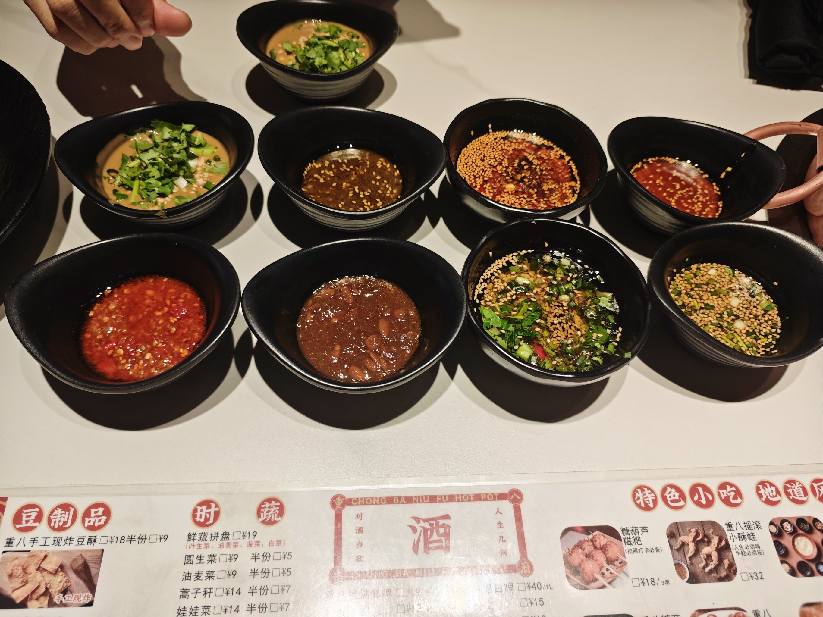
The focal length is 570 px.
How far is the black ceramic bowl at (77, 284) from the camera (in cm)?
33.8
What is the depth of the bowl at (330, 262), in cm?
34.8
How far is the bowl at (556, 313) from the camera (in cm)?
36.3
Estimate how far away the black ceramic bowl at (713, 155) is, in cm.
43.0
